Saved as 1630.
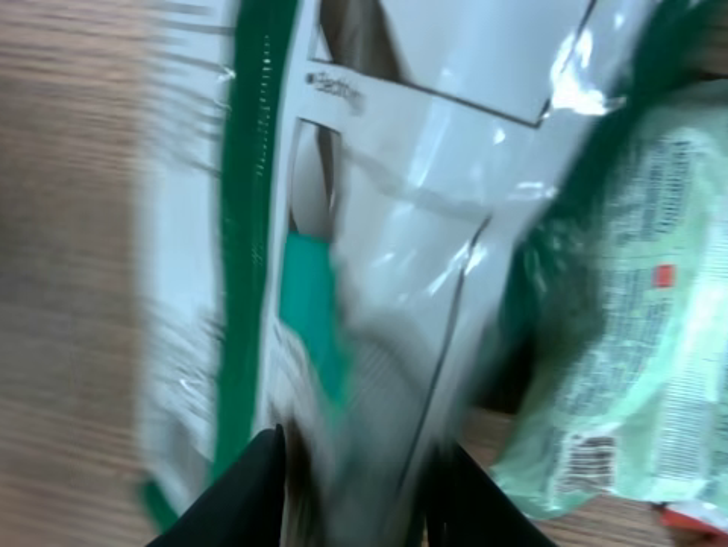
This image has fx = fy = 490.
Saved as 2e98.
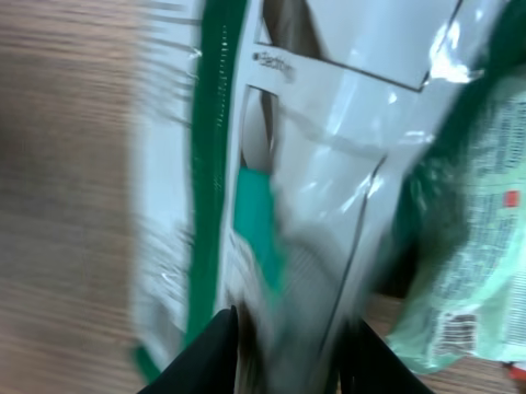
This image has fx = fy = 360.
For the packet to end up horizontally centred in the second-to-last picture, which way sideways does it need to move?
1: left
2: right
1
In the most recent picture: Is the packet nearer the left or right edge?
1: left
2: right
2
